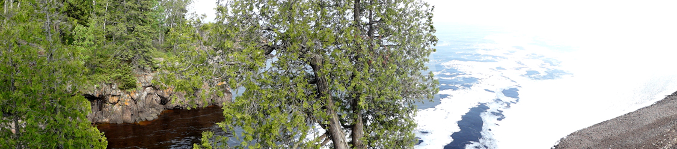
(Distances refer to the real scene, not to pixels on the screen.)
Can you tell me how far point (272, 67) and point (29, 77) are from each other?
635 centimetres

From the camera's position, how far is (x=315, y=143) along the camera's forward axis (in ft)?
21.3

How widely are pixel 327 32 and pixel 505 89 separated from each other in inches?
1651

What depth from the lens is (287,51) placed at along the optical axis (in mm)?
6271

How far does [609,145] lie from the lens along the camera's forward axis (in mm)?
22596

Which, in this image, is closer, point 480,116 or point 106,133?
point 106,133

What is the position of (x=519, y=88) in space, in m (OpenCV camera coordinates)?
(20.11, 1.51, 45.36)

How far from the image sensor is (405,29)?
7764mm

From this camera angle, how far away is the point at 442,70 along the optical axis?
55405mm

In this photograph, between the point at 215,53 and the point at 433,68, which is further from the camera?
the point at 433,68

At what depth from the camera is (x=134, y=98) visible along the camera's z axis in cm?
2757

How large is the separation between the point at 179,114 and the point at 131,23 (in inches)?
289

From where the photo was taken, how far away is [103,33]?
27.3 m

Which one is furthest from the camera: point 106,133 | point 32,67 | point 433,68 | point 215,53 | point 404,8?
point 433,68

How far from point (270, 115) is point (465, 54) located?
70431mm

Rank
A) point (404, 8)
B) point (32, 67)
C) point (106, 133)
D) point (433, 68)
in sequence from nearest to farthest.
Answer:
point (404, 8) < point (32, 67) < point (106, 133) < point (433, 68)

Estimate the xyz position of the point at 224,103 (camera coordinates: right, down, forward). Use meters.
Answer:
(-1.73, 0.44, 5.99)

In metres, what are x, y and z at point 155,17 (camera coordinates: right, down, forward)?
(-15.06, -4.72, 32.20)

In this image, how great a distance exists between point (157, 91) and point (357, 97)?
25898 mm

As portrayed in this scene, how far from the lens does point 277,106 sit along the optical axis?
6.41m

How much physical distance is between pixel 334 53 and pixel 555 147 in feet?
77.0

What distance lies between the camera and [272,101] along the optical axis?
6251mm
